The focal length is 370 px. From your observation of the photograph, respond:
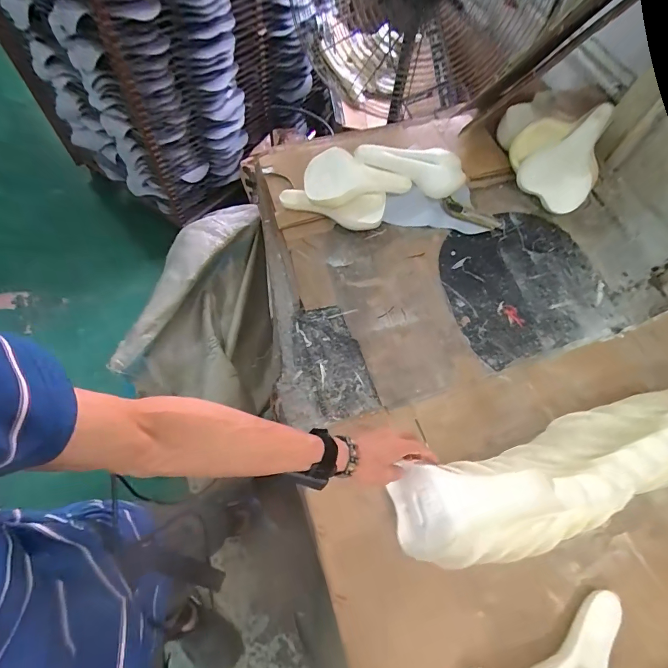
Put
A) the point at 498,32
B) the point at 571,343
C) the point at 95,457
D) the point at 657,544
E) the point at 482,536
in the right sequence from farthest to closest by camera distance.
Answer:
the point at 498,32, the point at 571,343, the point at 657,544, the point at 482,536, the point at 95,457

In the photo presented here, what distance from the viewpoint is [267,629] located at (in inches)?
45.53

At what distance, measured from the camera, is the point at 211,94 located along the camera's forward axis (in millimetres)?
1527

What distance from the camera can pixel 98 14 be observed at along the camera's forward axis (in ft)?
3.606

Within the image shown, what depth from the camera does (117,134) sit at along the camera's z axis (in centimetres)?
154.7

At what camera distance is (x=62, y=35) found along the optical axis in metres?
1.213

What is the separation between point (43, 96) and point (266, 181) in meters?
1.472

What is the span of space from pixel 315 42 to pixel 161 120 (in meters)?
0.769

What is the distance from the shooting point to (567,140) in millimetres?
886

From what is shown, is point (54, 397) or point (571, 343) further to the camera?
point (571, 343)

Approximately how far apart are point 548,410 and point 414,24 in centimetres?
113.9

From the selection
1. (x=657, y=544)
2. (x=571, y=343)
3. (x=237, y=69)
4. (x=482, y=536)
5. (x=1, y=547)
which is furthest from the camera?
(x=237, y=69)

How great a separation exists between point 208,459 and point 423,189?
78.8 cm

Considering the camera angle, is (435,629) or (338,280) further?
(338,280)

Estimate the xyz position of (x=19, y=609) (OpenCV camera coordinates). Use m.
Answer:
(-0.210, 0.184, 0.248)

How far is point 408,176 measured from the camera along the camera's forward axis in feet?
2.946

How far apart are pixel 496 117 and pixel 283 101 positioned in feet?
4.070

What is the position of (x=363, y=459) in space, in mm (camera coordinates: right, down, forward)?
(42, 176, 522)

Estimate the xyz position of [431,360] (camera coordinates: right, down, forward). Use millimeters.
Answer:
(196, 53, 744)

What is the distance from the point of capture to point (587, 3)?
0.683 metres

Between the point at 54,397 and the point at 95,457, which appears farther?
the point at 95,457

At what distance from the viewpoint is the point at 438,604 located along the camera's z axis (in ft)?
1.850

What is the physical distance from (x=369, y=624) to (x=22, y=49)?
2.250 meters
